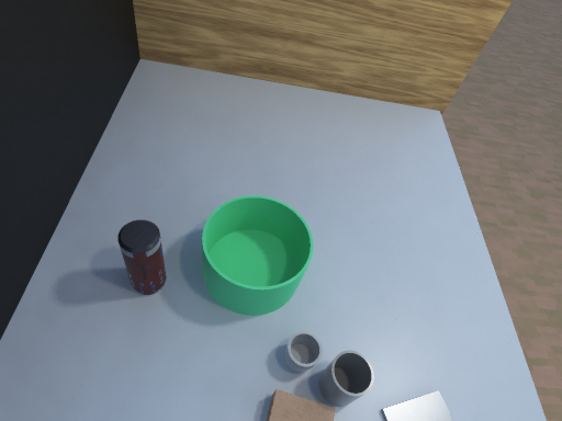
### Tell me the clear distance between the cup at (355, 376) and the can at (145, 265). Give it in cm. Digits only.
27.5

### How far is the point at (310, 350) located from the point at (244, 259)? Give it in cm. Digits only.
18.4

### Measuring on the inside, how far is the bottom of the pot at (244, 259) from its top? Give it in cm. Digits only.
9.0

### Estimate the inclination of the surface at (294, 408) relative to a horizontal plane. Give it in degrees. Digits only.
0

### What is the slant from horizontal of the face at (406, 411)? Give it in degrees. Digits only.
0

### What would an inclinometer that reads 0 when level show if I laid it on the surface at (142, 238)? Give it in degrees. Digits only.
0

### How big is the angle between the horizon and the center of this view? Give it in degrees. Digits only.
51

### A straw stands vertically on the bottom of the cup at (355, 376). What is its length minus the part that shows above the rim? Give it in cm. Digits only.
6.8

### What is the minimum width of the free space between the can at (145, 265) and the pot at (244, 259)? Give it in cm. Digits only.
5.6

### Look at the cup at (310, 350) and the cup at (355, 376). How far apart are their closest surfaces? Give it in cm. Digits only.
1.4

